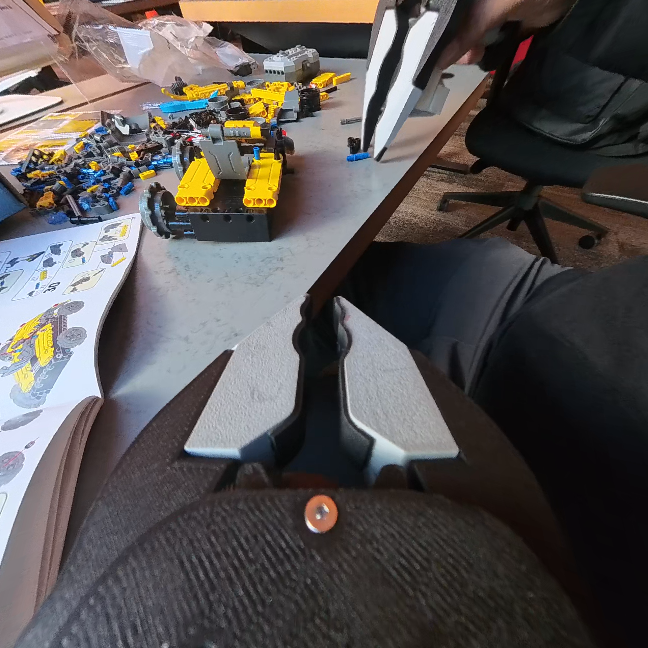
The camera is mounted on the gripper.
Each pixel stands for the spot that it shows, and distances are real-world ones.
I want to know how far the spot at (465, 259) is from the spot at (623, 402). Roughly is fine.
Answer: 24 centimetres
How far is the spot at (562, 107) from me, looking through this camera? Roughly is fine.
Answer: 70 centimetres
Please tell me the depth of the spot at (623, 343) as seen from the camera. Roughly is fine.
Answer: 14 centimetres
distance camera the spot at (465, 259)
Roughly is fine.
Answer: 33 centimetres
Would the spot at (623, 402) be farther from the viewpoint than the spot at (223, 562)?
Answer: yep
